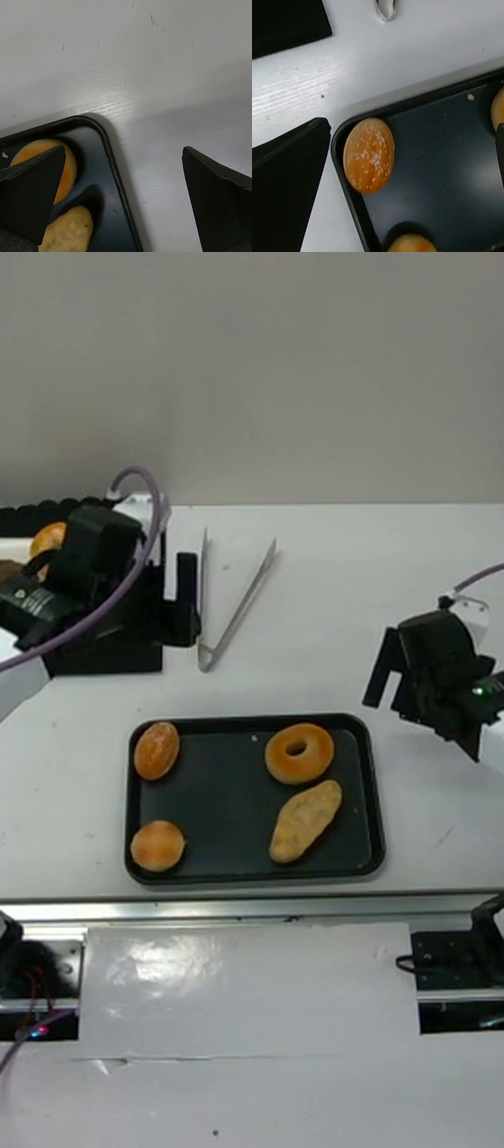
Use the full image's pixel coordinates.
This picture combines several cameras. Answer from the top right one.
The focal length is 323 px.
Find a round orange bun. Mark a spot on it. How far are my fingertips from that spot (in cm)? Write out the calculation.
Where the fingertips would meet: at (410, 127), depth ≈ 14.9 cm
Round orange bun: at (368, 155), depth ≈ 33.3 cm
Forward = object depth − fingertip depth = 33.3 − 14.9 = 18.4 cm
Right of the fingertips ≈ -5.1 cm
Down from the fingertips ≈ 4.9 cm
Total distance = √(forward² + right² + down²) = √(18.4² + (-5.1)² + 4.9²) = 19.7 cm
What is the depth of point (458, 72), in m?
0.396
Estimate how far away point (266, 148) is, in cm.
10.6
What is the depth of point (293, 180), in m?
0.112
